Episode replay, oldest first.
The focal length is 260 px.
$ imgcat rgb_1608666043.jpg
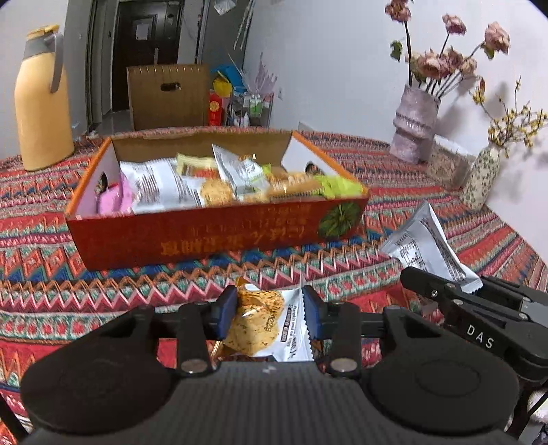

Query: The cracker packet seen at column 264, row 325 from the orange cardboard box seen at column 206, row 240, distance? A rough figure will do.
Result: Approximately 131mm.
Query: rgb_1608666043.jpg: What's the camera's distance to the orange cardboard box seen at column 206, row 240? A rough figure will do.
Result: Approximately 241mm.
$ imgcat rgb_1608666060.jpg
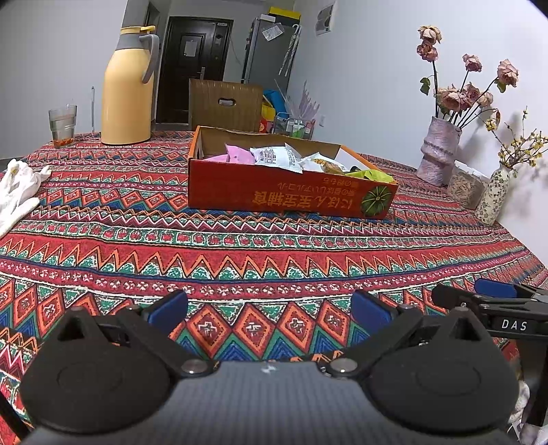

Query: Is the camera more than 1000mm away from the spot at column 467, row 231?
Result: Nope.
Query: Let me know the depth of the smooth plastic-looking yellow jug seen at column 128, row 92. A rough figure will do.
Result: Approximately 474mm.
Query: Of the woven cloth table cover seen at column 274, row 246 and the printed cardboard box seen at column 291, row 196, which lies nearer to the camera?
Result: The woven cloth table cover.
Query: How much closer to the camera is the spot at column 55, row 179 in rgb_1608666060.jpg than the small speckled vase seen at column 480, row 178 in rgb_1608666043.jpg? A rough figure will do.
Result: 143mm.
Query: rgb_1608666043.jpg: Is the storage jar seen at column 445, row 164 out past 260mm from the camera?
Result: Yep.
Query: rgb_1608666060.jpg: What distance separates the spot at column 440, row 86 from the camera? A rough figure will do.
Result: Approximately 791mm.
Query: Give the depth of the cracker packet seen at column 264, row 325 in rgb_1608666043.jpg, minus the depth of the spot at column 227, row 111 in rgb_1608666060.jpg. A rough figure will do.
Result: -1039mm.
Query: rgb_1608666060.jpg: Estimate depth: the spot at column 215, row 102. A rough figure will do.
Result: Approximately 1128mm.
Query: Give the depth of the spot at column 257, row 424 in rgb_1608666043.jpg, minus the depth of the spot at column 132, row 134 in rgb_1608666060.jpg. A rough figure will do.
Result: -499mm.
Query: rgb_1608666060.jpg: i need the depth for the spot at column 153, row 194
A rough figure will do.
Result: Approximately 349mm.
